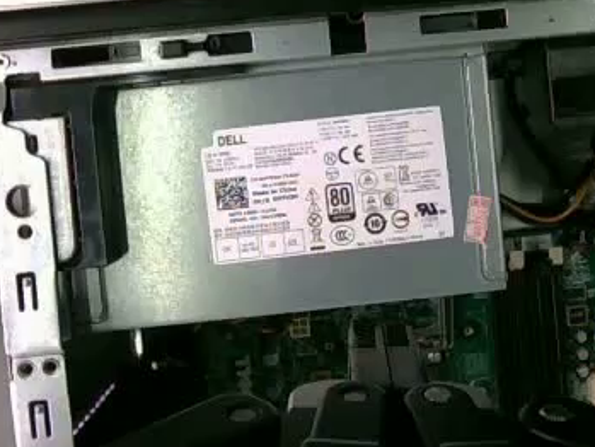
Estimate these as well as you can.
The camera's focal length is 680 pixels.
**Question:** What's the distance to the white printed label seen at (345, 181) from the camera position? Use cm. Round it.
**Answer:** 22

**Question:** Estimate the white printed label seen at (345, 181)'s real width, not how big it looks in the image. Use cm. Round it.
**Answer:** 4

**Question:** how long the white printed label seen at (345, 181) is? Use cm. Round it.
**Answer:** 8

